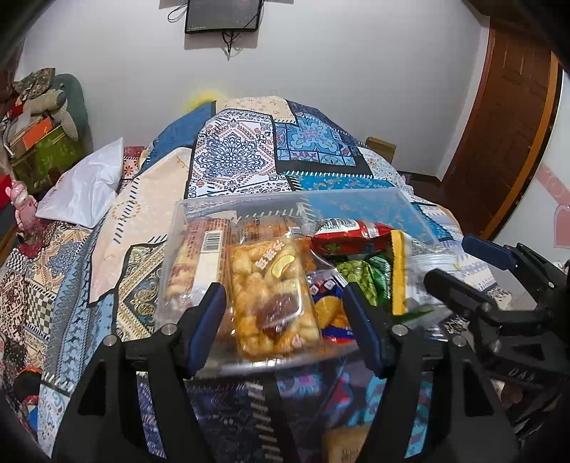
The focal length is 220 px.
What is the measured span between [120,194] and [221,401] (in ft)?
1.180

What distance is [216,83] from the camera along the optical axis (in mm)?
1010

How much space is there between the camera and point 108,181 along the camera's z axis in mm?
544

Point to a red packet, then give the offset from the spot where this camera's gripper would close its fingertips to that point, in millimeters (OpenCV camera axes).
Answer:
(349,232), offset (51, -33, 38)

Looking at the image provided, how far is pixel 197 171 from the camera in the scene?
14.84 inches

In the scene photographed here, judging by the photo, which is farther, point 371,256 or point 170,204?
point 170,204

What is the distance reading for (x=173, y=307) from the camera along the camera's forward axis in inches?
4.73

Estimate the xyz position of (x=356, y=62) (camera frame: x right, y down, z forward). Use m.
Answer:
(0.444, -1.049, 1.023)

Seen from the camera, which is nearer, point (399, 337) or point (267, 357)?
point (399, 337)

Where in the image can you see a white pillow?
(86, 185)

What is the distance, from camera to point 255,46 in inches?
35.03

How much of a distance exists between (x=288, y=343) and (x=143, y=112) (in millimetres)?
1478

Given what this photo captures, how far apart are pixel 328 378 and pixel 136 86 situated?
5.004ft

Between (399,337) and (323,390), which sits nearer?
(399,337)

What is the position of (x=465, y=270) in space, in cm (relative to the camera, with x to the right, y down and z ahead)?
(27.6, 6.3, 24.9)

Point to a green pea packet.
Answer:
(360, 281)

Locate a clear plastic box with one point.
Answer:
(356,199)

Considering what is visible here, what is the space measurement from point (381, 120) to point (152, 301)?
168.6 cm

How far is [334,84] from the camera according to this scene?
1129 millimetres

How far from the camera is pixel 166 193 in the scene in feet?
1.057

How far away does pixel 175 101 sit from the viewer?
102.1 cm
